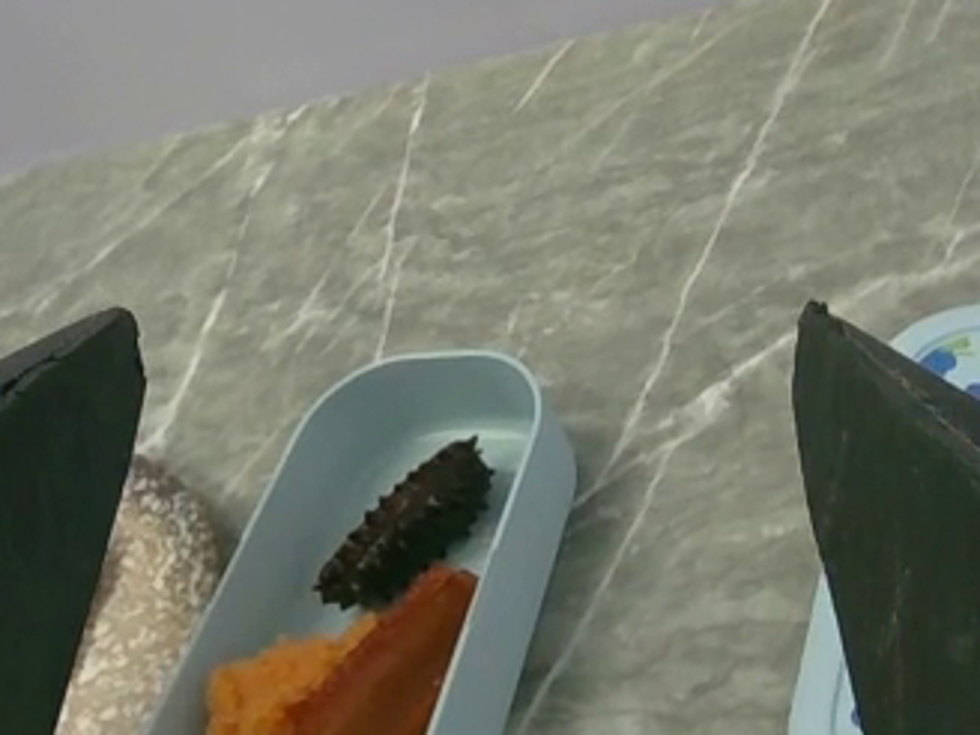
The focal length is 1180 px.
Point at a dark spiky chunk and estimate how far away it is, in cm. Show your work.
Pixel: (428, 515)
Endpoints: (335, 605), (483, 458)
Apparent span = √((483 − 335)² + (605 − 458)²) = 209 px
Real span ≈ 7.0 cm
Distance from the camera = focal length × real span ÷ apparent span = 1180 × 7.0 ÷ 209 = 39.5 cm
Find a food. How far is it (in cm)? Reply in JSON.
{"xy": [321, 709], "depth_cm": 34.3}
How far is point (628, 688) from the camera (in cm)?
35.0
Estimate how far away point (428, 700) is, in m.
0.352
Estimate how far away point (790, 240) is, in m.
0.466
